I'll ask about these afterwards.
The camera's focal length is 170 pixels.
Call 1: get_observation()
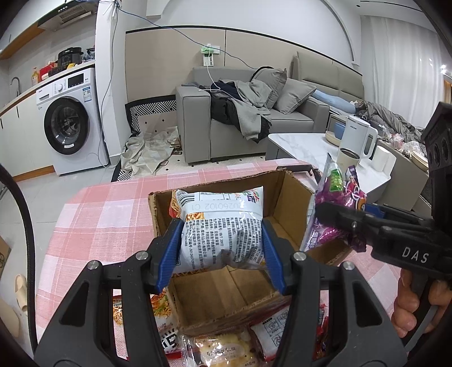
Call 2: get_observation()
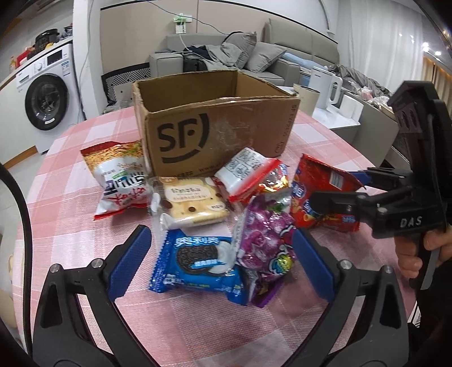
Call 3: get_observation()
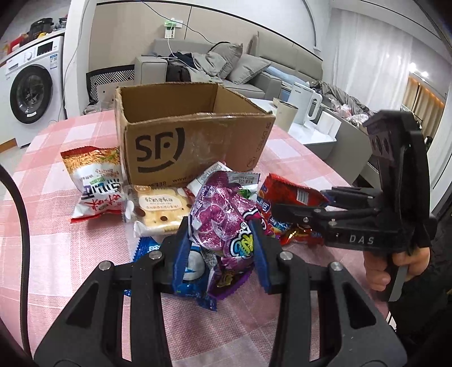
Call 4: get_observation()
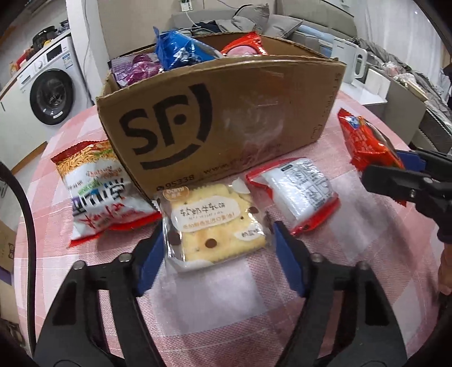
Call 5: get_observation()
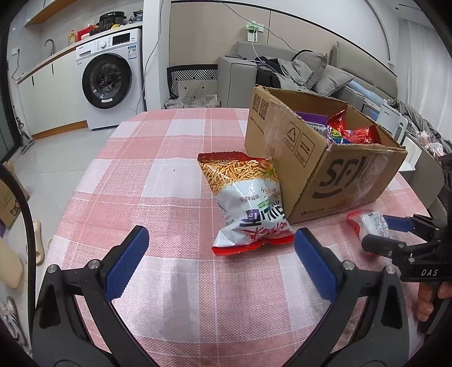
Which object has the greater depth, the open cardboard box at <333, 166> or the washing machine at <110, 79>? The more distant is the washing machine.
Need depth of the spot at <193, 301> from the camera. Its depth is about 116 millimetres.
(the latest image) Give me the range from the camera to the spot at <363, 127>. 226 millimetres or so.
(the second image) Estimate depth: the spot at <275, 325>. It's about 119 millimetres away.
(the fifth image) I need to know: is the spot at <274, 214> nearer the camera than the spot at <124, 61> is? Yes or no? yes
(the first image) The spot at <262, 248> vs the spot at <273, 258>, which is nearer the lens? Going with the spot at <273, 258>.
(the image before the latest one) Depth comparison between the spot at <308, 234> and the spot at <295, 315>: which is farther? The spot at <308, 234> is farther.
